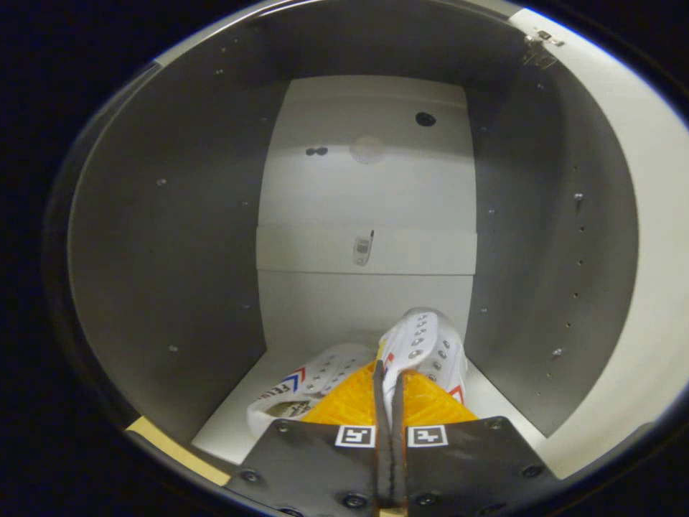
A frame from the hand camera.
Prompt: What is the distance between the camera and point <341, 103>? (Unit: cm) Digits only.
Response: 33.4

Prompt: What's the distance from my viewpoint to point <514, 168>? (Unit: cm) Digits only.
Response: 21.1

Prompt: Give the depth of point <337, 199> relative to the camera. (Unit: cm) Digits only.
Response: 33.9

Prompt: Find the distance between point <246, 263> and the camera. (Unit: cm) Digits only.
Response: 31.9

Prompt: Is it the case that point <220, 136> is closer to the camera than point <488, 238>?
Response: yes

